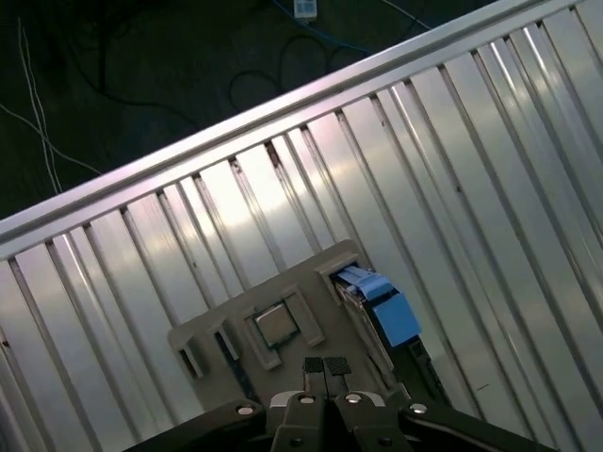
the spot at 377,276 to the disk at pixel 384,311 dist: 2.1 centimeters
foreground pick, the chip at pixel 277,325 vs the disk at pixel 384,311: The disk
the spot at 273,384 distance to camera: 36.4 centimeters
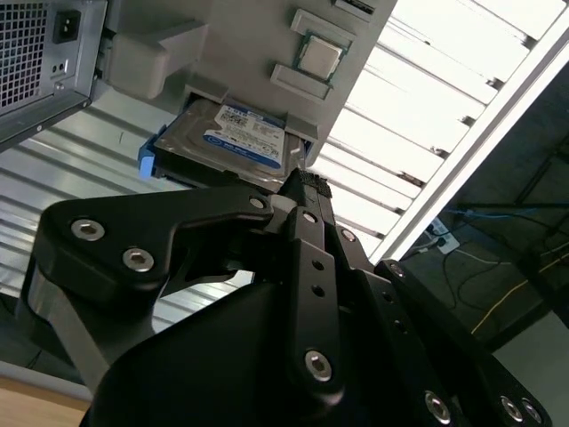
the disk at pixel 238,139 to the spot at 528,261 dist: 157.1 centimeters
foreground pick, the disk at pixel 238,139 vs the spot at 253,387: The spot at 253,387
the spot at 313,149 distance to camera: 36.5 centimeters
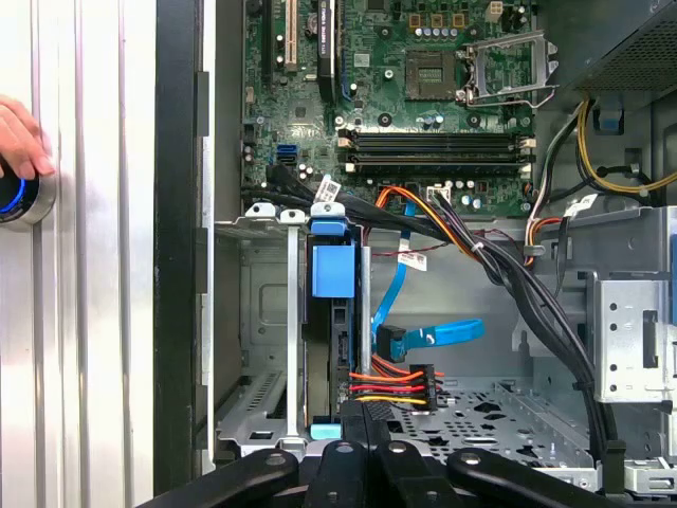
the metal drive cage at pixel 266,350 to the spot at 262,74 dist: 23.5 centimeters
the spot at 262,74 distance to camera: 34.9 centimeters
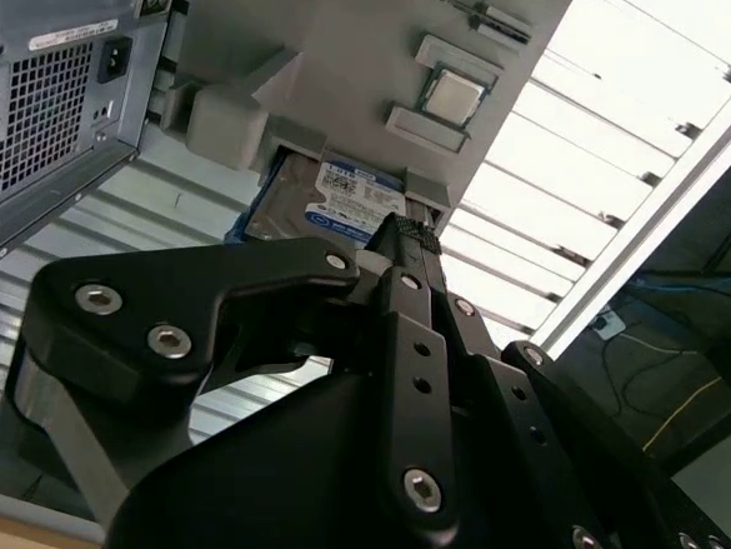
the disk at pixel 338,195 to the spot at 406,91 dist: 9.5 centimeters
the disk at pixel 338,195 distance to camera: 29.4 centimeters
